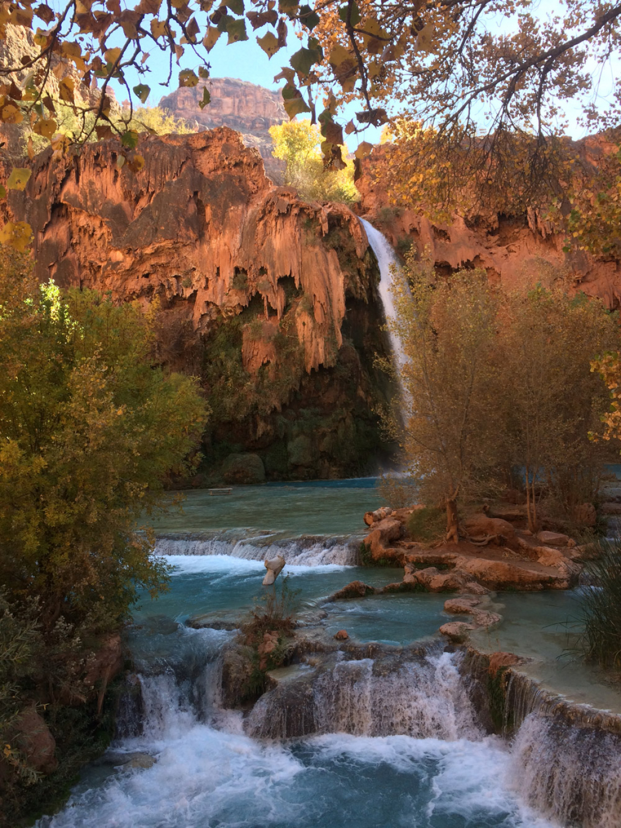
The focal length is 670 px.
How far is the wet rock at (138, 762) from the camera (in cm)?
755.1
